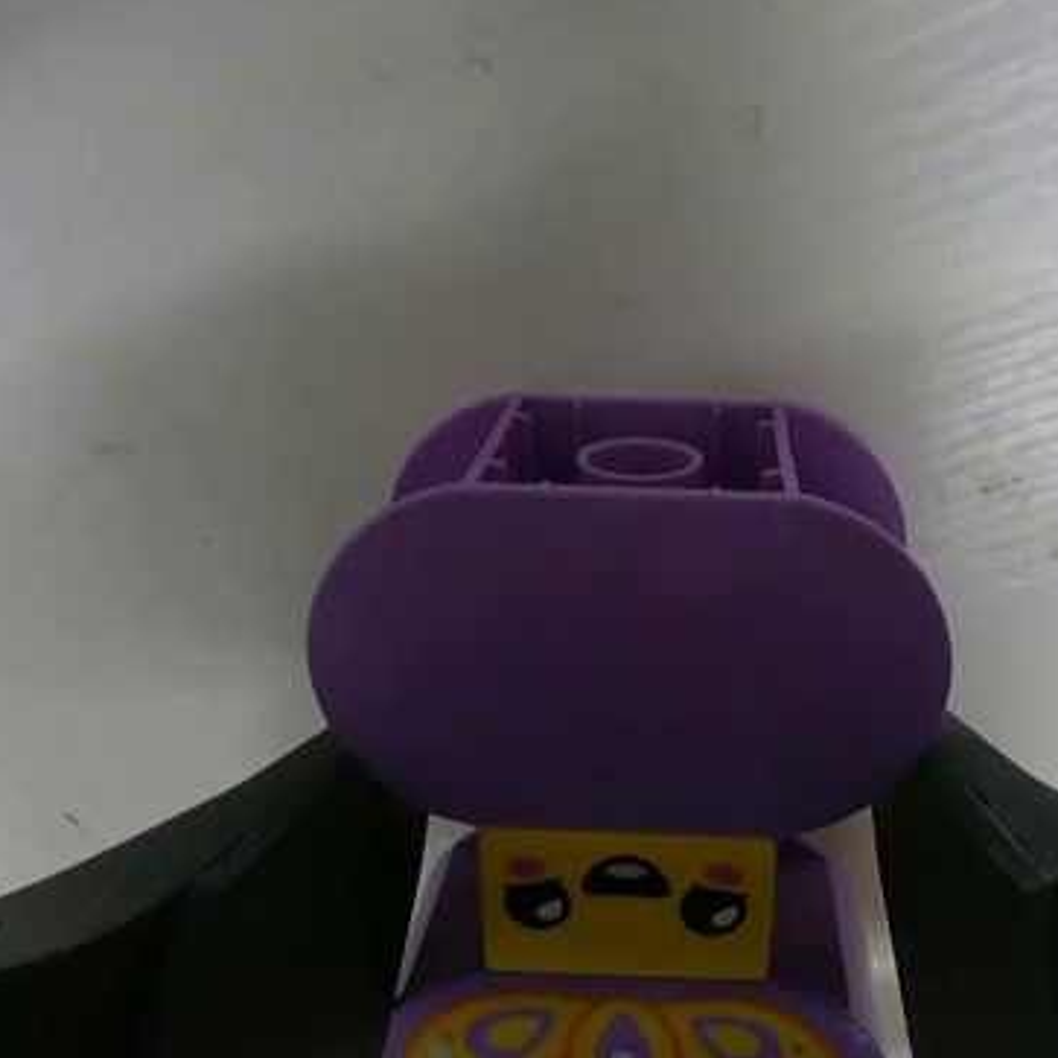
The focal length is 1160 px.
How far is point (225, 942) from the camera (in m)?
0.08
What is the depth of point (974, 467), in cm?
13.9
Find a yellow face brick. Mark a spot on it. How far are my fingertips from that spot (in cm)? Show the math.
Where the fingertips would meet: at (650, 706), depth ≈ 14.9 cm
Yellow face brick: at (628, 904), depth ≈ 12.7 cm
Forward = object depth - fingertip depth = 12.7 - 14.9 = -2.2 cm
Right of the fingertips ≈ -0.2 cm
Down from the fingertips ≈ 1.9 cm
Distance = √(forward² + right² + down²) = √((-2.2)² + (-0.2)² + 1.9²) = 2.9 cm
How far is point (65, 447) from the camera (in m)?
0.14
